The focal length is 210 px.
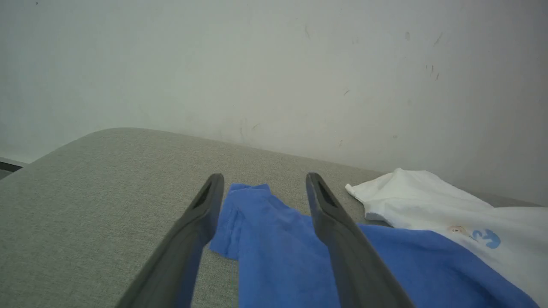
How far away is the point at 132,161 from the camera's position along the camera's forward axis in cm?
33.0

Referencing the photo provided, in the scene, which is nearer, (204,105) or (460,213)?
(460,213)

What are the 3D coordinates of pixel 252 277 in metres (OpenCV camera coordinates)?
(-0.016, 0.113, 0.185)

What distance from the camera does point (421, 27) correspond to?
40.6 centimetres

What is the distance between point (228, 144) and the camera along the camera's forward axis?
43.5 cm

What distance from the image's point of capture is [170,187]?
28.4 centimetres

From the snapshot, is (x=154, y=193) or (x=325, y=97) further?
(x=325, y=97)

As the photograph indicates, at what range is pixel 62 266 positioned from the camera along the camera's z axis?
179 millimetres

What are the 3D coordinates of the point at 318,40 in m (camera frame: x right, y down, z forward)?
(0.102, -0.235, 0.446)

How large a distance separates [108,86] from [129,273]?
57.7 cm

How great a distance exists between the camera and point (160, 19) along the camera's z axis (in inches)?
18.23

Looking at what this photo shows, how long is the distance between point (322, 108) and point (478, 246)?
1.255 feet

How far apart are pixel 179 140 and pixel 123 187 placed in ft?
0.547

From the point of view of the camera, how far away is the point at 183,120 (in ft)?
1.947

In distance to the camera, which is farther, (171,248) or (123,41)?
(123,41)

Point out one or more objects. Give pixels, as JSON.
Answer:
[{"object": "blue cloth", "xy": [278, 239]}]

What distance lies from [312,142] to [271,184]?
0.935 ft

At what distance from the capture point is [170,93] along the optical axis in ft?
1.822
